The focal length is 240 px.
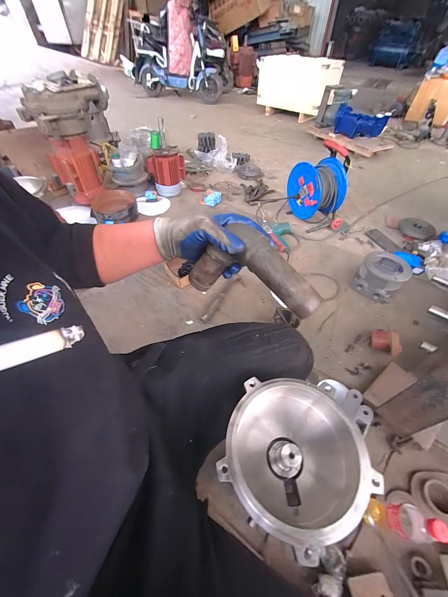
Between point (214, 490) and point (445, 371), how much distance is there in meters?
0.659

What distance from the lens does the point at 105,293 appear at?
113.5 centimetres

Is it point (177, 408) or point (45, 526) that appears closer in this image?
point (45, 526)

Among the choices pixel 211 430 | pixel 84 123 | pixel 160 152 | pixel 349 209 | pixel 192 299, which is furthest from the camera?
pixel 349 209

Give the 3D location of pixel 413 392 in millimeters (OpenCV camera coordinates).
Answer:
(505, 252, 646)

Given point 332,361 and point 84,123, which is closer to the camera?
point 332,361

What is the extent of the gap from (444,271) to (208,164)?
5.555ft

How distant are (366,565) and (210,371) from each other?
24.57 inches

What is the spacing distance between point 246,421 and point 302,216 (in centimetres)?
130.9

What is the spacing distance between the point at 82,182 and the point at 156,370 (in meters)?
1.473

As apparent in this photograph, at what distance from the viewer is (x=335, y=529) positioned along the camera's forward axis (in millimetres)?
288

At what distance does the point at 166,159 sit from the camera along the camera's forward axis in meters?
1.447

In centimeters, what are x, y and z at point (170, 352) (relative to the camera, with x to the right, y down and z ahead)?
(-10.2, 10.3, 46.1)

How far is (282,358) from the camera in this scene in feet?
1.525

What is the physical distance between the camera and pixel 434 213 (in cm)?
159.5

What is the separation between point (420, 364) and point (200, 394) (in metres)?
0.817

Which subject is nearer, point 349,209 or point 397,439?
point 397,439

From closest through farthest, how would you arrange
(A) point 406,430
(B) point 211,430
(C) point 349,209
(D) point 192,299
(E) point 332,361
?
(B) point 211,430
(A) point 406,430
(E) point 332,361
(D) point 192,299
(C) point 349,209

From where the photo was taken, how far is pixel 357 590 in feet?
1.764

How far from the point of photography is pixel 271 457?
395 millimetres

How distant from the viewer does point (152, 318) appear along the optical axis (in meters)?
1.019

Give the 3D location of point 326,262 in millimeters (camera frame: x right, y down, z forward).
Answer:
(545, -192, 1290)

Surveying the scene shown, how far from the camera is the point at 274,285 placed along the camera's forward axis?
34.9 centimetres
